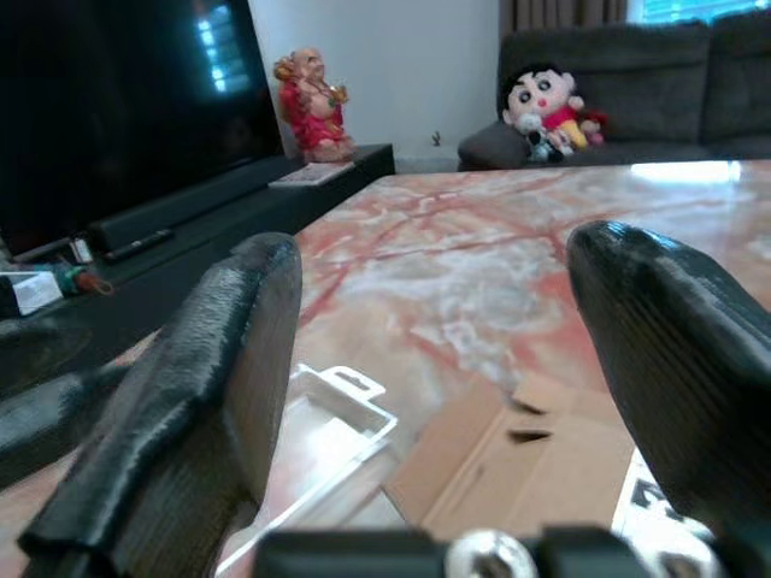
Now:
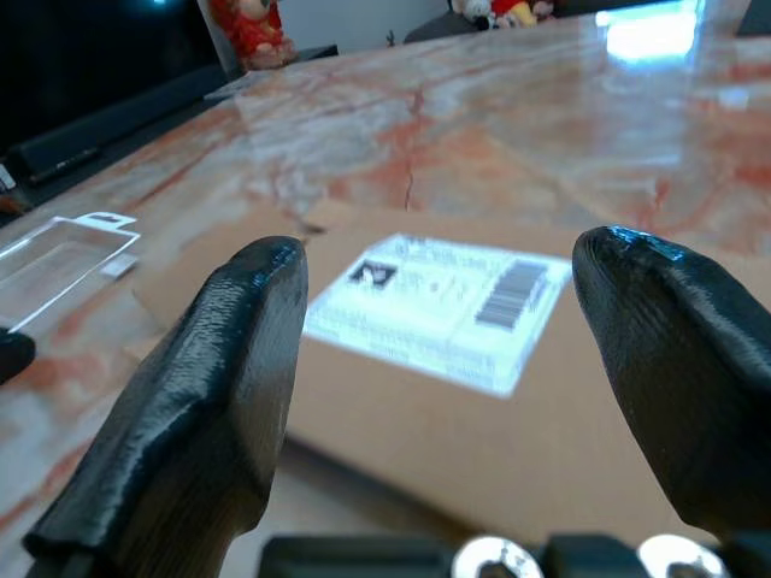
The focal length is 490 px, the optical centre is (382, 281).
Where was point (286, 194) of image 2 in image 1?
[463, 349]
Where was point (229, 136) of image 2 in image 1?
[358, 259]
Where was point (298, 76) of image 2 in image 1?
[401, 193]
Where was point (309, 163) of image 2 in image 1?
[471, 310]
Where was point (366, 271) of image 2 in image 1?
[649, 495]
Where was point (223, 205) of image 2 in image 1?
[396, 353]
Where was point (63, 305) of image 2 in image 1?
hidden
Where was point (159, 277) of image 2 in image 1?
[403, 467]
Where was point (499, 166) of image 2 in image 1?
hidden
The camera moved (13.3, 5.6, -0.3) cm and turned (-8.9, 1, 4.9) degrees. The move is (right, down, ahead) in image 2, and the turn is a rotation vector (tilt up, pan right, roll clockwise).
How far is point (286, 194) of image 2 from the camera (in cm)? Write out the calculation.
Same point in image 1: (463, 349)
Lens distortion: small
Without the rotation = (463, 349) rotated by (8.9, -1, -4.9) degrees = (456, 266)
Disparity in x = 456 - 286 = 170 px
Pixels from centre = 456 - 382 = 74 px
Depth = (focal length * move right - pixels from centre * move ahead) / disparity = (490 * 13.3 - 74 * (-0.3)) / 170 = (6517 - (-22.2)) / 170 = 6539.2 / 170 = 38.5 cm
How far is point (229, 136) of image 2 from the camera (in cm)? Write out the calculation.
Same point in image 1: (358, 259)
Lens distortion: small
Without the rotation = (358, 259) rotated by (8.9, -1, -4.9) degrees = (344, 184)
Disparity in x = 344 - 229 = 115 px
Pixels from centre = 344 - 382 = -38 px
Depth = (focal length * move right - pixels from centre * move ahead) / disparity = (490 * 13.3 - (-38) * (-0.3)) / 115 = (6517 - 11.4) / 115 = 6505.6 / 115 = 56.6 cm
